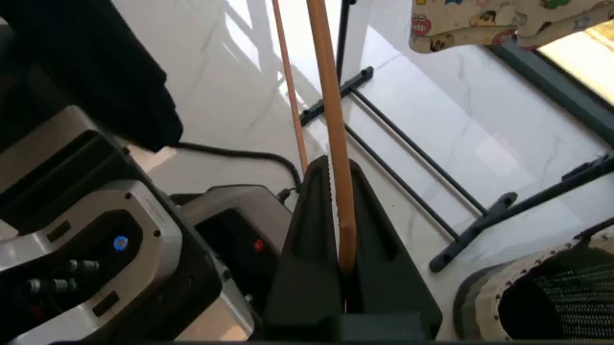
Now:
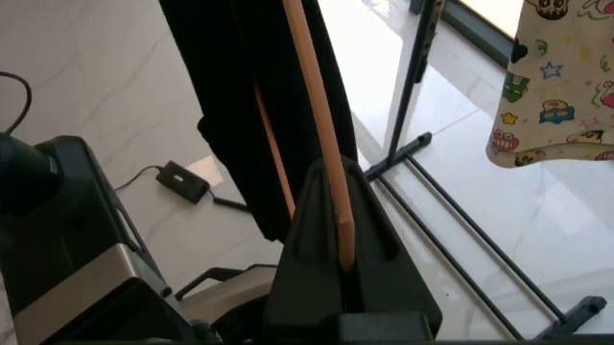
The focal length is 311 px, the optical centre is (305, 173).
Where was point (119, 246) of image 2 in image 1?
[72, 107]
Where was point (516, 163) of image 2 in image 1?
[431, 48]
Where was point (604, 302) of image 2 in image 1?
[516, 195]
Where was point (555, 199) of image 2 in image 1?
[480, 118]
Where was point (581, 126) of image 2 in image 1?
[478, 5]
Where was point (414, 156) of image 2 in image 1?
[359, 90]
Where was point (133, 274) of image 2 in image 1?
[90, 127]
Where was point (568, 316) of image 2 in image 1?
[489, 210]
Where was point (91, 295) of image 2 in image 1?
[53, 147]
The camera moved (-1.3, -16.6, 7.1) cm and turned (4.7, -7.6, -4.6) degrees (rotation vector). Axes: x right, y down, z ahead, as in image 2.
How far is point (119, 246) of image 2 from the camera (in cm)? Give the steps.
In image 1: (72, 107)
Lens distortion: small
With the camera's turn undone = (72, 107) rotated by (-4.7, 7.6, 4.6) degrees = (138, 122)
Disparity in y = 122 - 246 = -124 px
Pixels from centre = 122 - 173 = -51 px
Depth = (focal length * move down - pixels from centre * move ahead) / disparity = (311 * (-16.6) - (-51) * 7.1) / (-124) = (-5162.6 - (-362.1)) / (-124) = -4800.5 / (-124) = 38.7 cm
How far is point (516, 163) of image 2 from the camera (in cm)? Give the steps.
In image 1: (431, 48)
Lens distortion: small
With the camera's turn undone = (431, 48) rotated by (-4.7, 7.6, 4.6) degrees = (487, 82)
Disparity in y = 82 - 163 = -81 px
Pixels from centre = 82 - 173 = -91 px
Depth = (focal length * move down - pixels from centre * move ahead) / disparity = (311 * (-16.6) - (-91) * 7.1) / (-81) = (-5162.6 - (-646.1)) / (-81) = -4516.5 / (-81) = 55.8 cm
